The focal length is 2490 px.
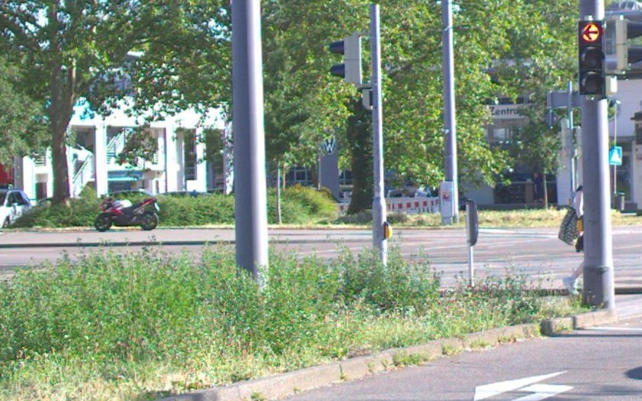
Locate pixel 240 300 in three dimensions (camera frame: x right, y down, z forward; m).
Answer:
(-0.61, 0.76, 19.03)

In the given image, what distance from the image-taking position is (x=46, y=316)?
18.2m

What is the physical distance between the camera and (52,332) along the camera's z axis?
1790 cm

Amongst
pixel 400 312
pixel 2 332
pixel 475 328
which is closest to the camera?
pixel 2 332

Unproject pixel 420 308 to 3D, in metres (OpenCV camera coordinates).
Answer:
(0.96, 1.04, 24.10)

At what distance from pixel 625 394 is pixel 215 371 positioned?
2.78 metres

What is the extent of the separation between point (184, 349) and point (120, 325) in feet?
3.62

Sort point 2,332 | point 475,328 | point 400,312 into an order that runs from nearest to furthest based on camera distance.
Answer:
point 2,332 → point 475,328 → point 400,312

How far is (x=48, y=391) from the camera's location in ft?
54.6

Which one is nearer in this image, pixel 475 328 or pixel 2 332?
pixel 2 332

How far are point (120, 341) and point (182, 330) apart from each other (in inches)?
36.3

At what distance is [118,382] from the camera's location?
17.4 meters

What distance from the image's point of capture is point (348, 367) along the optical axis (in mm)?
17642

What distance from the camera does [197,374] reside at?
1697cm

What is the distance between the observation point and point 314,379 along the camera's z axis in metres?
16.6

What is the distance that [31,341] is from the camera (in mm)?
18677

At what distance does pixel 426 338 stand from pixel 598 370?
1506 millimetres

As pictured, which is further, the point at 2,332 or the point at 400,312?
the point at 400,312

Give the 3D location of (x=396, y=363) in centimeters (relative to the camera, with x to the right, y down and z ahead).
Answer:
(55, 118, 1815)

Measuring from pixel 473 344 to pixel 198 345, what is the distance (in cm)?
364

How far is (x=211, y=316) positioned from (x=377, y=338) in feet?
5.71

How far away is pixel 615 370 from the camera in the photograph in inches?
731
